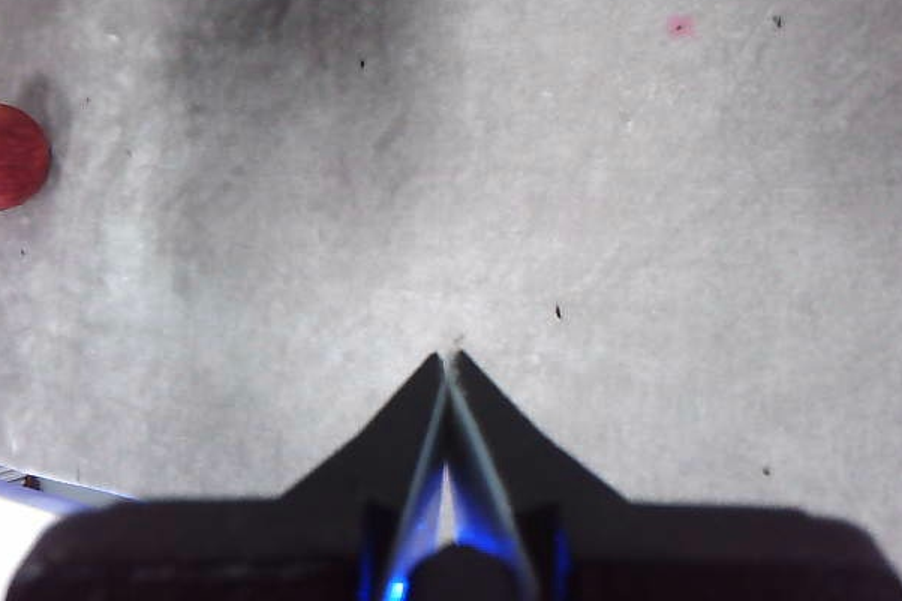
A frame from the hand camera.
<question>Which side would I find the apple on relative to my fingers, left or right?</question>
<answer>left</answer>
<question>In gripper-forward terms, how far away is the apple from the tips?</question>
<answer>approximately 299 mm</answer>
